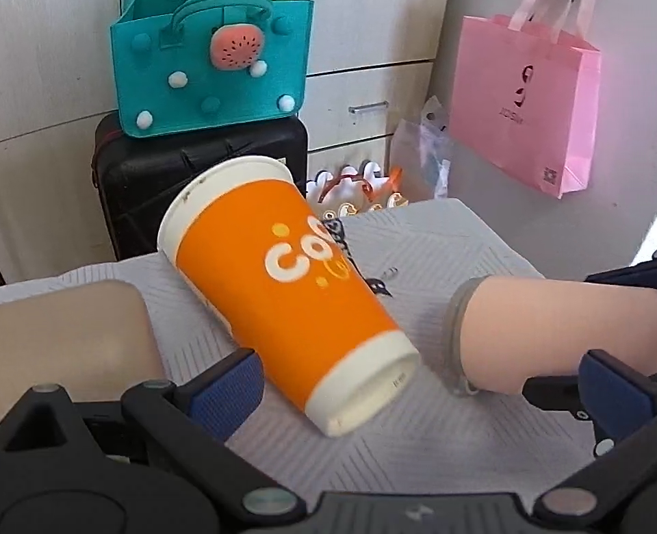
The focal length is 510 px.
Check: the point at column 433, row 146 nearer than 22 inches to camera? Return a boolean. False
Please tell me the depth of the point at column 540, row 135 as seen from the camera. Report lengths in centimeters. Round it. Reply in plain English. In camera coordinates, the point at column 540, row 135 has a depth of 78 centimeters.
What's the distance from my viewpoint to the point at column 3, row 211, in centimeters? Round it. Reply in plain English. The z-distance from the camera to the point at column 3, row 211 is 84 centimeters.
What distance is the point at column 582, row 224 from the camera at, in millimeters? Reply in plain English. From the lens, the point at column 582, row 224 is about 835 millimeters away.
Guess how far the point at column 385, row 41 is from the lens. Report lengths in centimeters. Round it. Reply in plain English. The point at column 385, row 41 sits 102 centimeters from the camera.
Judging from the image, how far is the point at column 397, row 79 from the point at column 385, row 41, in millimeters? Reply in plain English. The point at column 397, row 79 and the point at column 385, row 41 sit about 109 millimeters from each other.
